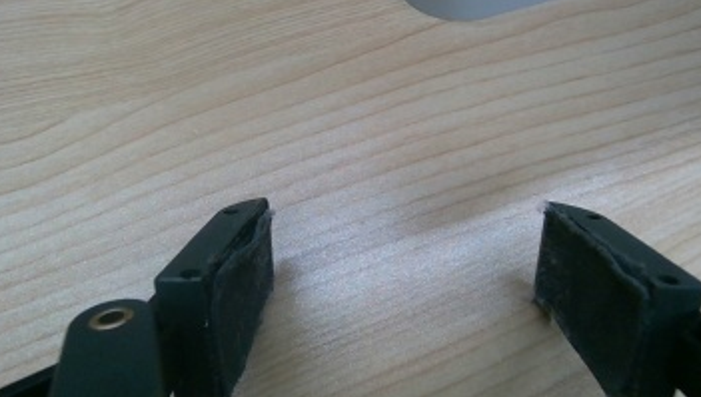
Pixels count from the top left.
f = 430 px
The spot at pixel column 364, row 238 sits 0.112 m from the camera.
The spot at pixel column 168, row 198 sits 0.119 m from the camera.
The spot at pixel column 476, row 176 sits 0.121 m from the camera.
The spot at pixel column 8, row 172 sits 0.124 m from the camera.
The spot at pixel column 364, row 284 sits 0.105 m from the camera.
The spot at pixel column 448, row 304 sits 0.102 m from the camera.
